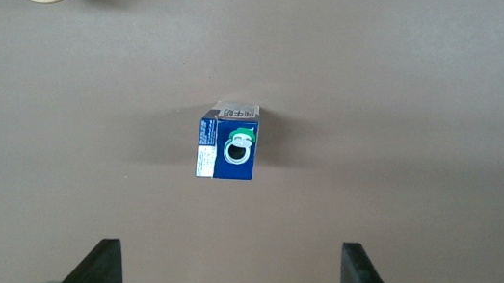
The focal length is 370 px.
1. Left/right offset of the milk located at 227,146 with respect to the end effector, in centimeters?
Left 2.4 cm
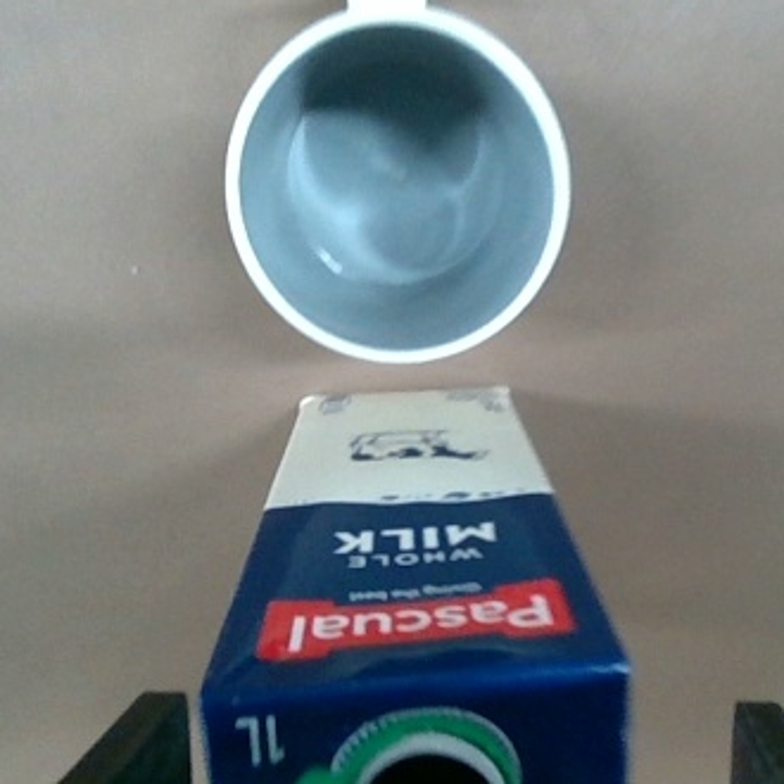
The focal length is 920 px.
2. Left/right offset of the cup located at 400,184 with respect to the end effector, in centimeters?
Left 3.1 cm
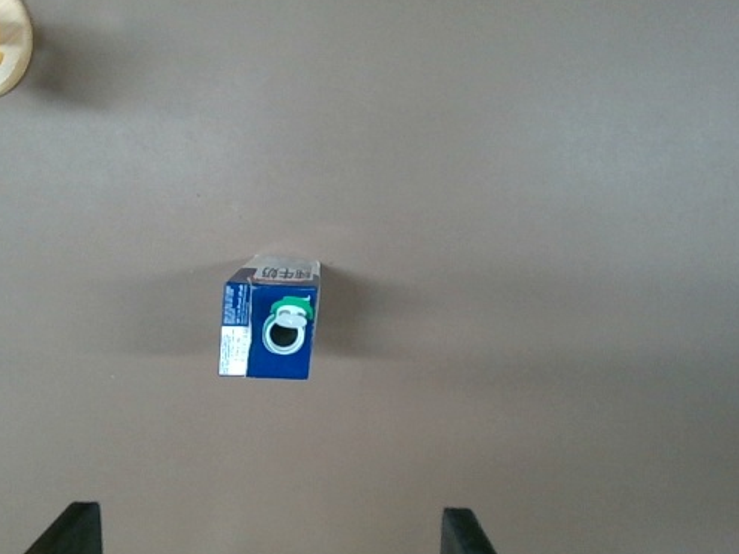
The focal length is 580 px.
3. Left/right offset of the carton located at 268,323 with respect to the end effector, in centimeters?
Left 2.1 cm
